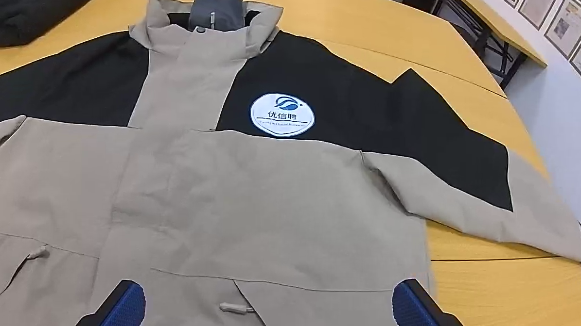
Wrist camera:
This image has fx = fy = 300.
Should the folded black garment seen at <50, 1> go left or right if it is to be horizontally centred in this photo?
right
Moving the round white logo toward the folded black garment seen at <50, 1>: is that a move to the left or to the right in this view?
left
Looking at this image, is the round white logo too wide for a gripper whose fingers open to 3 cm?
yes
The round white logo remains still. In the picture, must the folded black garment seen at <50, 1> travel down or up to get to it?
down
